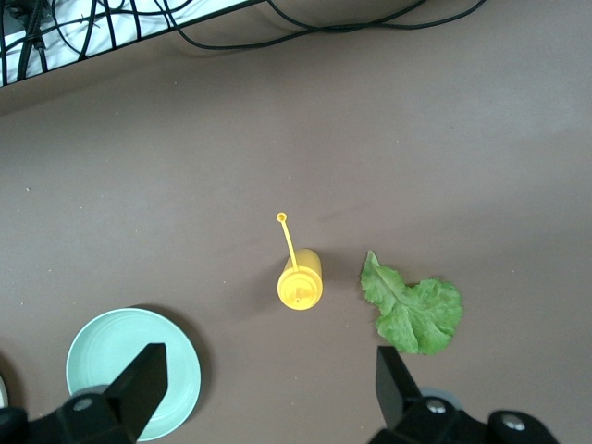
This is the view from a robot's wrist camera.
side offset from the fingertips to the green lettuce leaf:
Right 7.3 inches
gripper advance to level with the green lettuce leaf:
12.8 inches
fingertip-to-yellow squeeze bottle lateral offset:
Right 0.6 inches
